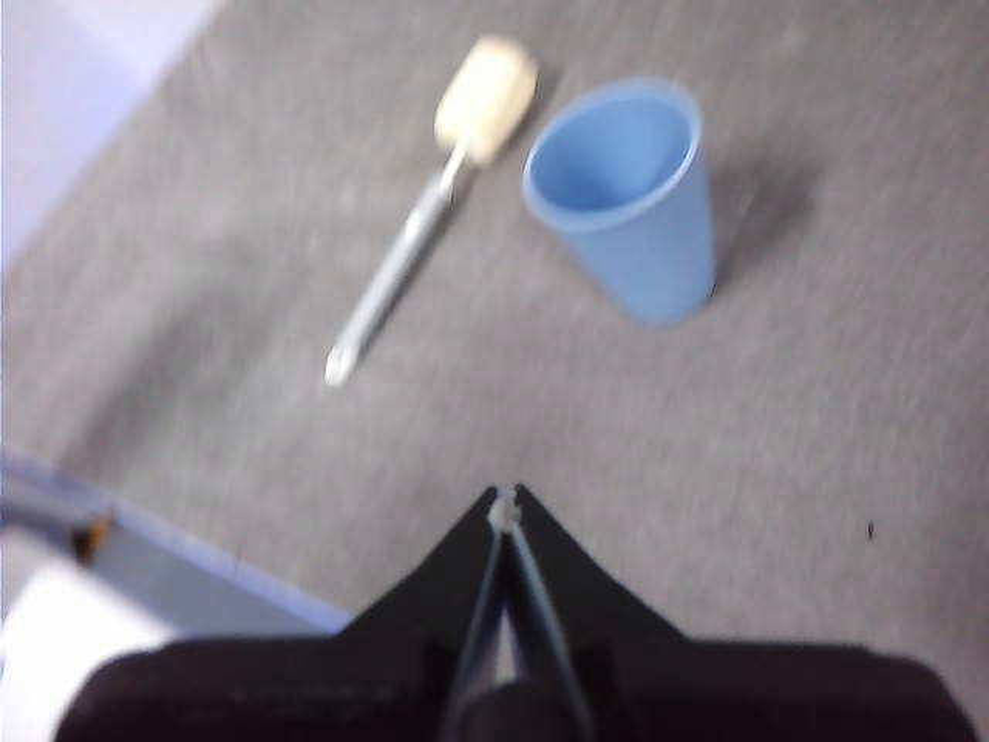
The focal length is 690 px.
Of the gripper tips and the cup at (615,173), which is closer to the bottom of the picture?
The gripper tips are nearer the bottom of the picture than the cup at (615,173).
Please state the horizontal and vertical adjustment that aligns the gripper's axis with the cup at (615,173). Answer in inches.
Shift 2.3 in right and 1.4 in up.
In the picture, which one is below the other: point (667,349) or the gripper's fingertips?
The gripper's fingertips appear below point (667,349) in the picture.
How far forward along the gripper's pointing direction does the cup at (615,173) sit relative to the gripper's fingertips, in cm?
It's 26.3 cm.
